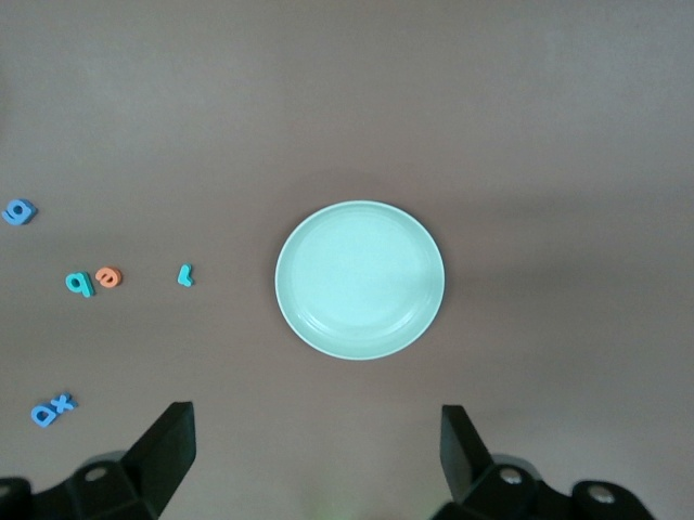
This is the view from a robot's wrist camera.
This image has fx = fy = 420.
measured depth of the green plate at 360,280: 0.515 metres
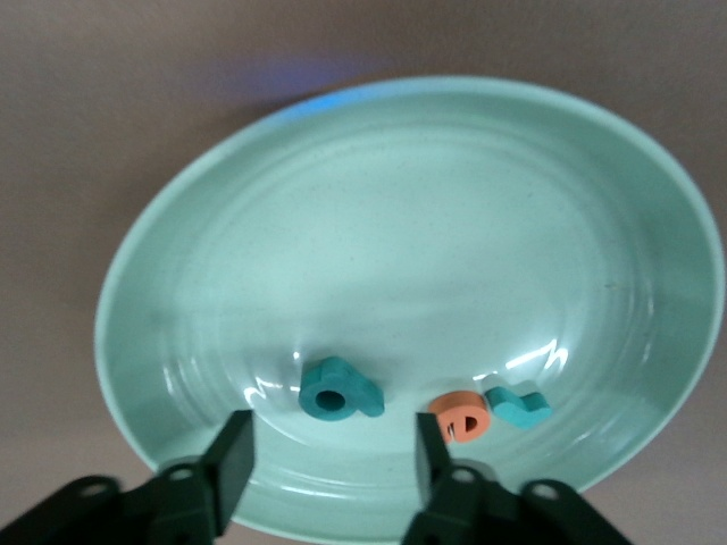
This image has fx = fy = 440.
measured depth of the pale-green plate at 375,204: 0.134 metres
